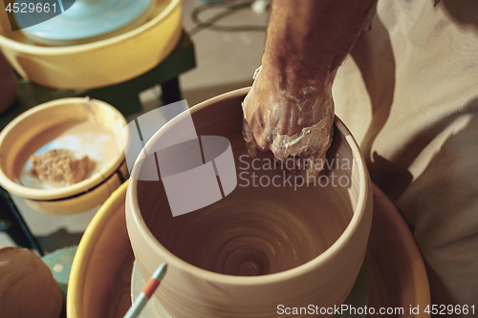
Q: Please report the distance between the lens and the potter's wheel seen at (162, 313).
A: 62.6cm.
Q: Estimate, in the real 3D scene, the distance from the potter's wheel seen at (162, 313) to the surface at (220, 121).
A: 26.2cm.
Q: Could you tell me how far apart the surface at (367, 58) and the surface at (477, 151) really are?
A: 25.0cm.
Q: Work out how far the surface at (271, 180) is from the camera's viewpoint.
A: 74.8cm.
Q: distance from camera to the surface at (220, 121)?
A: 66.6cm.
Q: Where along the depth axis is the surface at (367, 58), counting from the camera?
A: 77.4cm.
